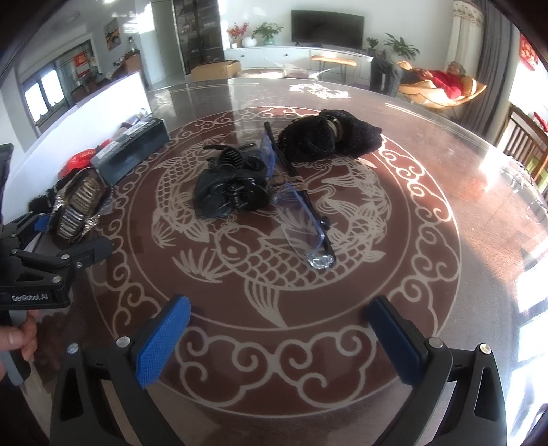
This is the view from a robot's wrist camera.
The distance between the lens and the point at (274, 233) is 14.2 cm.
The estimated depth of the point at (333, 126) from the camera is 16.2 cm.
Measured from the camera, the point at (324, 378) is 9.0 cm away.
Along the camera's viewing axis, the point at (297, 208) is 15.2 cm out.
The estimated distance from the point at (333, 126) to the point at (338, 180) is 4.9 cm.
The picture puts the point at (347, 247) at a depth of 13.4 cm.
